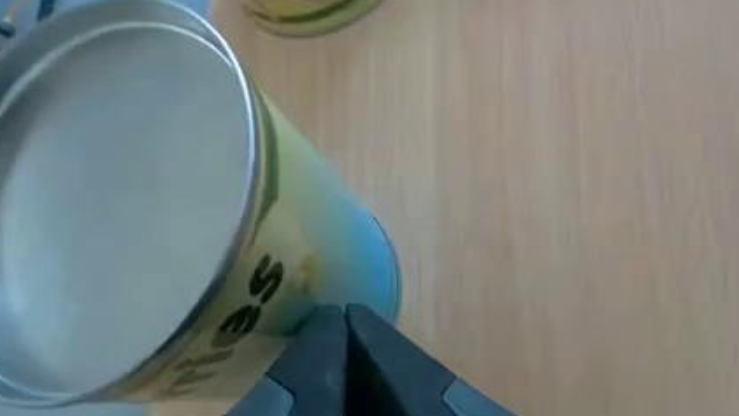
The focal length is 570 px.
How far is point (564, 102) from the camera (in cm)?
15.8
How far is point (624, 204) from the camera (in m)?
0.145
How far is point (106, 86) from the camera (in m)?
0.108
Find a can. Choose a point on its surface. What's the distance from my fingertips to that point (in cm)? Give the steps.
Where the fingertips would meet: at (340, 330), depth ≈ 11.0 cm
Can: at (139, 225), depth ≈ 9.9 cm
Ahead = object depth − fingertip depth = 9.9 − 11.0 = -1.1 cm
Right of the fingertips ≈ -3.6 cm
Down from the fingertips ≈ -2.0 cm
Distance = √(ahead² + right² + down²) = √((-1.1)² + (-3.6)² + (-2.0)²) = 4.3 cm
